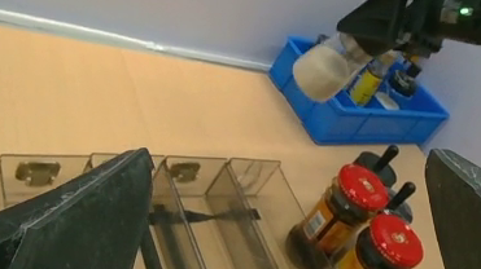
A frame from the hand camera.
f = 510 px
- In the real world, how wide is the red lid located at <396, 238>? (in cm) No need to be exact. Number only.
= 6
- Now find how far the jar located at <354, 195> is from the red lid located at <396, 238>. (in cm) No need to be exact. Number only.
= 6
